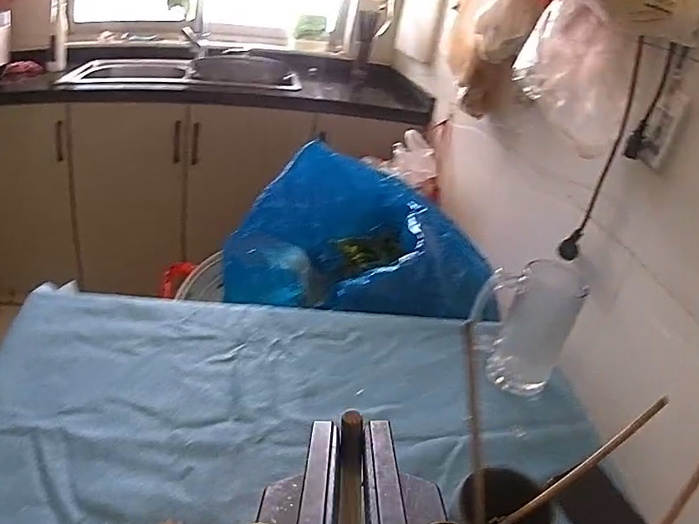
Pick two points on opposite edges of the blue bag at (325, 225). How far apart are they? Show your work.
Physical span ≈ 38.7 cm
Edges: (244, 219), (466, 236)
Span in the image = √((466 − 244)² + (236 − 219)²) = 223 px
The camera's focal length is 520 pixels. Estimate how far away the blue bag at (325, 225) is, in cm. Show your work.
Depth = focal length × physical span / span in the image = 520 × 38.7 / 223 = 90.2 cm
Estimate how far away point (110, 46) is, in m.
1.616
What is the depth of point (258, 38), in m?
1.813
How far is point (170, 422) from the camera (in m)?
0.473
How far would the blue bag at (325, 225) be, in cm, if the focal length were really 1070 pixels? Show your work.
Depth = focal length × physical span / span in the image = 1070 × 38.7 / 223 = 185.7 cm
